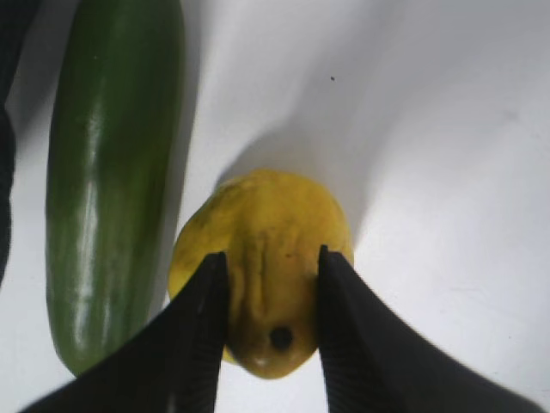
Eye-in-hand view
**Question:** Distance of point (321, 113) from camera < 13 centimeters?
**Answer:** No

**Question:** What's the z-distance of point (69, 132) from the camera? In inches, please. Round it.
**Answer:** 6 inches

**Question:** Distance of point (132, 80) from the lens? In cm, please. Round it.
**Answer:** 15 centimeters

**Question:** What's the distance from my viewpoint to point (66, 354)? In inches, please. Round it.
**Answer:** 7 inches

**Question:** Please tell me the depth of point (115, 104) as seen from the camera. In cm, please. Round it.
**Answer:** 15 centimeters

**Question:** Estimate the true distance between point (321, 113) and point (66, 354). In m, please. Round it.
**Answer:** 0.15 meters

